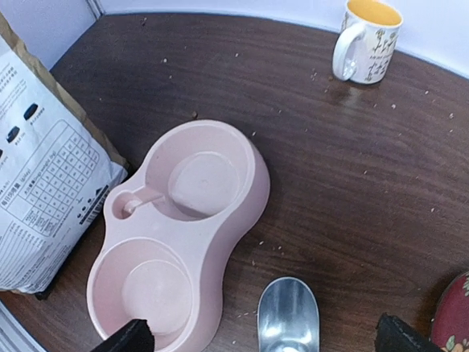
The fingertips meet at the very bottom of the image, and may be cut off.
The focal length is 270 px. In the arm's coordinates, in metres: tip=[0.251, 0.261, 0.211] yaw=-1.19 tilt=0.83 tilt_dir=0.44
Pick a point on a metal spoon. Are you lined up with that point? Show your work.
Metal spoon: pixel (289, 325)
Spot straight below the gripper: (274, 319)
Offset right in the picture ~ 0.014 m
Offset up in the picture ~ -0.007 m
Picture right, in the arm's axes = (cos(yaw), sin(yaw)) = (cos(-1.19), sin(-1.19)) = (0.372, -0.928)
Picture up, in the arm's axes = (-sin(yaw), cos(yaw)) = (0.928, 0.372)
Move = offset right * picture right + offset up * picture up = 0.014 * (0.372, -0.928) + (-0.007) * (0.928, 0.372) = (-0.001, -0.016) m
Goal = tip + move = (0.251, 0.261) + (-0.001, -0.016) = (0.250, 0.245) m
Distance to move = sqrt((-0.001)**2 + (-0.016)**2) = 0.016 m
Lined up (within 0.02 m)? 0.016 < 0.02, so yes
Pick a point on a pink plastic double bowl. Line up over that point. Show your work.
Pink plastic double bowl: pixel (178, 217)
Spot straight below the gripper: (274, 319)
Offset right in the picture ~ -0.102 m
Offset up in the picture ~ 0.104 m
Picture right, in the arm's axes = (cos(yaw), sin(yaw)) = (cos(-1.19), sin(-1.19)) = (0.372, -0.928)
Picture up, in the arm's axes = (-sin(yaw), cos(yaw)) = (0.928, 0.372)
Move = offset right * picture right + offset up * picture up = -0.102 * (0.372, -0.928) + 0.104 * (0.928, 0.372) = (0.059, 0.133) m
Goal = tip + move = (0.251, 0.261) + (0.059, 0.133) = (0.310, 0.394) m
Distance to move = sqrt(0.059**2 + 0.133**2) = 0.145 m
Already lined up (within 0.02 m)? 0.145 >= 0.02, so no
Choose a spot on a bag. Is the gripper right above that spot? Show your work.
Bag: pixel (59, 165)
Spot straight below the gripper: (274, 319)
Offset right in the picture ~ -0.214 m
Offset up in the picture ~ 0.132 m
Picture right, in the arm's axes = (cos(yaw), sin(yaw)) = (cos(-1.19), sin(-1.19)) = (0.372, -0.928)
Picture up, in the arm's axes = (-sin(yaw), cos(yaw)) = (0.928, 0.372)
Move = offset right * picture right + offset up * picture up = -0.214 * (0.372, -0.928) + 0.132 * (0.928, 0.372) = (0.043, 0.248) m
Goal = tip + move = (0.251, 0.261) + (0.043, 0.248) = (0.294, 0.509) m
Distance to move = sqrt(0.043**2 + 0.248**2) = 0.252 m
Lined up (within 0.02 m)? 0.252 >= 0.02, so no
